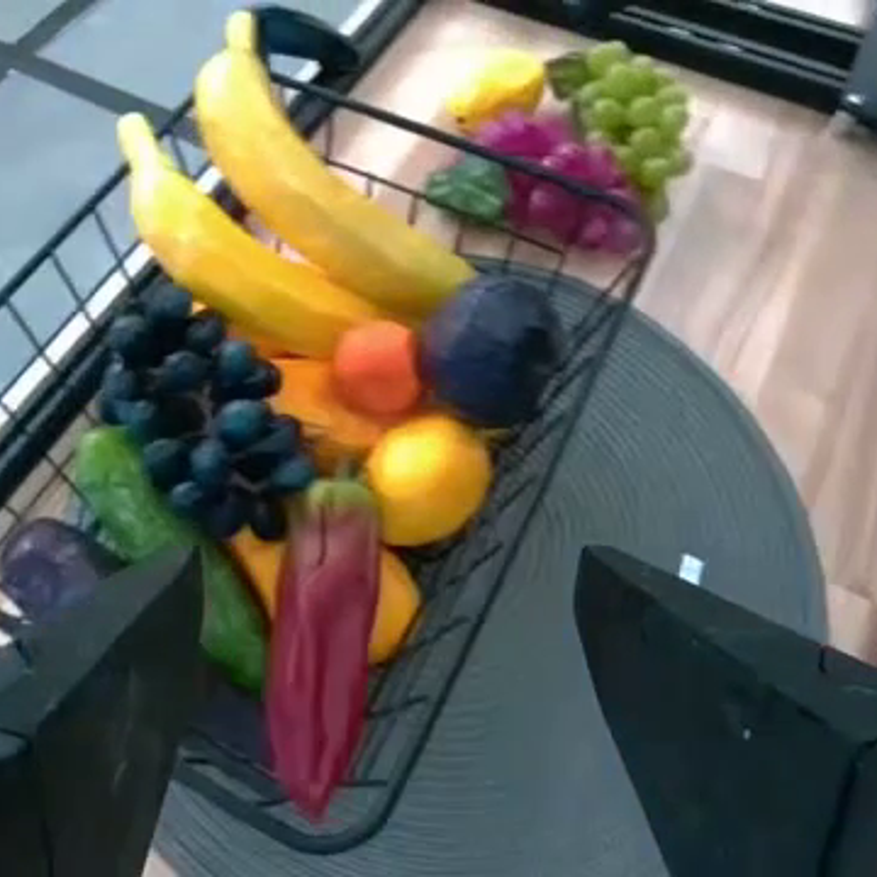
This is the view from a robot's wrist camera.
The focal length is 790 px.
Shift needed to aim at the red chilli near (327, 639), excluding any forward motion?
Left: 13 millimetres, then down: 112 millimetres
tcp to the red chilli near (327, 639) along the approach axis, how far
Approx. 155 millimetres
